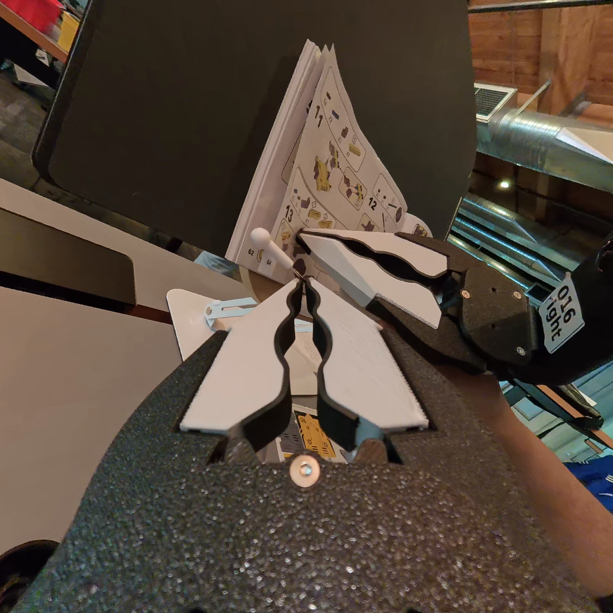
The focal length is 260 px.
Looking through the camera, the surface at (148, 165) is about 111mm away.
From the look of it, the surface at (604, 588) is 208mm from the camera.
The surface at (314, 20) has a depth from the camera of 141mm.
The 3D distance between the surface at (95, 405) and the surface at (604, 588) comes to 418mm.
Relative to the camera, the surface at (355, 148) is deeper than the surface at (201, 65) by 77mm.
